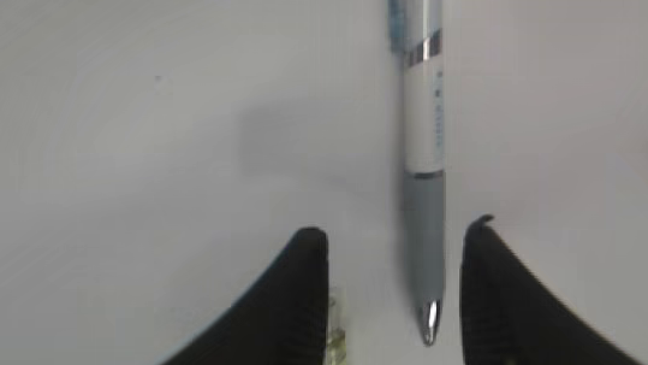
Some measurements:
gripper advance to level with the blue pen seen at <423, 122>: 0.057 m
